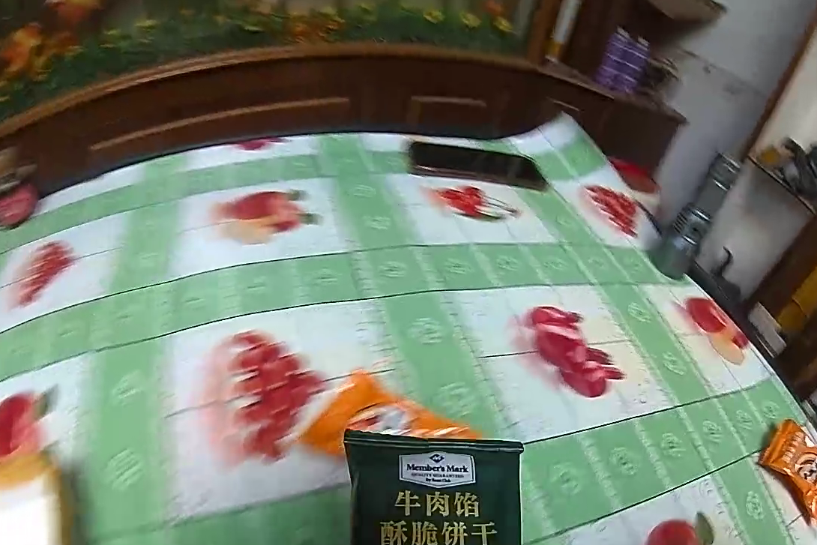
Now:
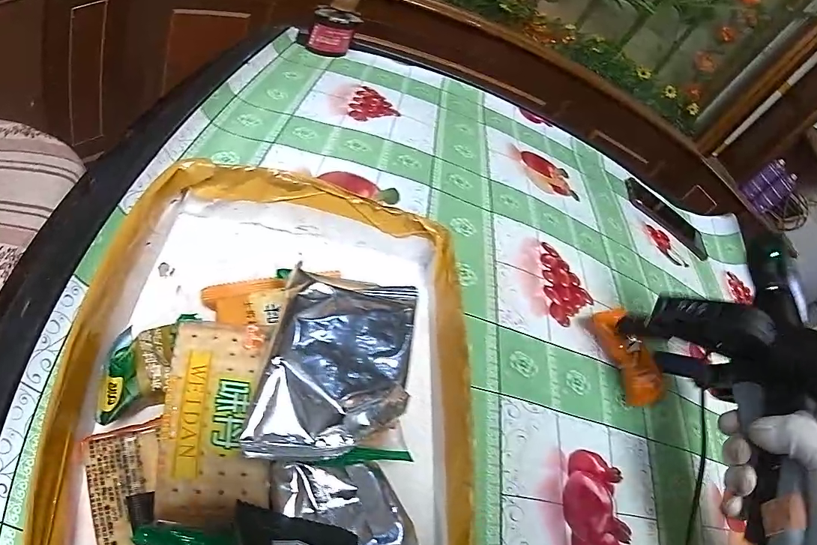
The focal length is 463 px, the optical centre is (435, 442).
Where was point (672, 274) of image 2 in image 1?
[489, 240]
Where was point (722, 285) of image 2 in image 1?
[584, 209]
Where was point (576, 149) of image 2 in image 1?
[322, 149]
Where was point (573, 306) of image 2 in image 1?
[289, 415]
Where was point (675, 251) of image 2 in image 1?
[494, 202]
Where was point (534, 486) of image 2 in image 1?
out of view
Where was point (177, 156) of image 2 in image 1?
out of view
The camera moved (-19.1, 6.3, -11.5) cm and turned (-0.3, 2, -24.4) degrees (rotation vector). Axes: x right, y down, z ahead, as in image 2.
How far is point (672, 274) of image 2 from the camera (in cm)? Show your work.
Match in image 1: (489, 240)
Lens distortion: too large to triangulate
Estimated depth: about 49.4 cm
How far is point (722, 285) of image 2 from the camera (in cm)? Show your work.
Match in image 1: (584, 209)
Lens distortion: too large to triangulate
Estimated depth: about 57.6 cm
